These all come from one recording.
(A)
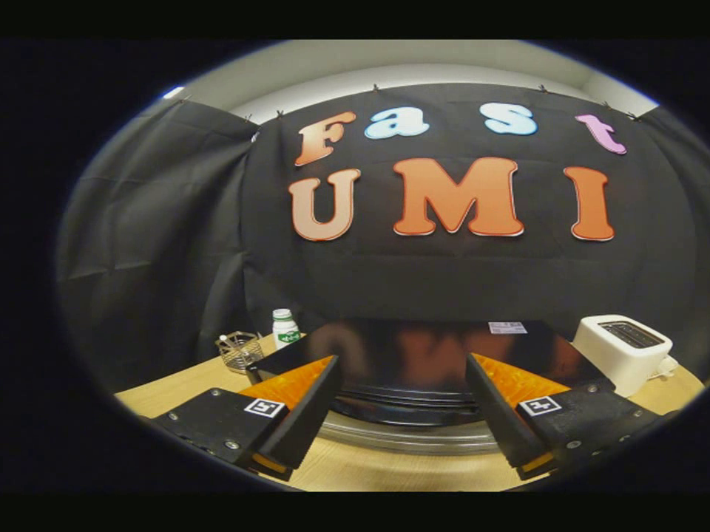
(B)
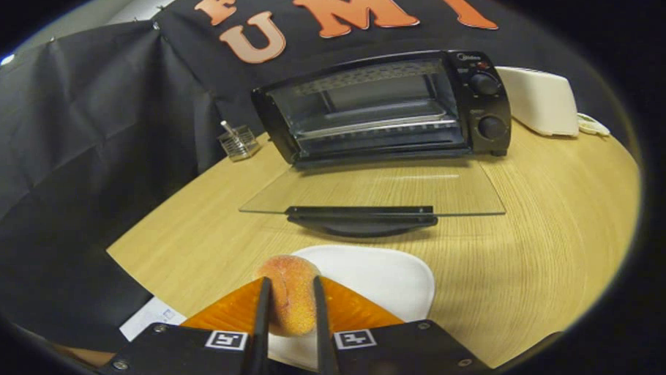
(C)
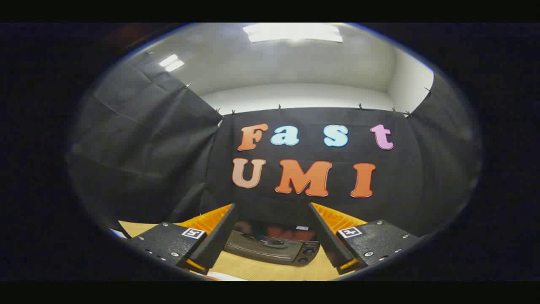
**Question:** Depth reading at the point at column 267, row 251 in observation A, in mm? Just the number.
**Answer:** 874

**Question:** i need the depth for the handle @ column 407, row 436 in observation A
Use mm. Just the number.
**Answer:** 215

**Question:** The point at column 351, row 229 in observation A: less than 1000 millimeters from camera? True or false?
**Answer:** true

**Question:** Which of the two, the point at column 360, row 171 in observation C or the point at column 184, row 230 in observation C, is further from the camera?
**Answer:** point at column 360, row 171 in observation C

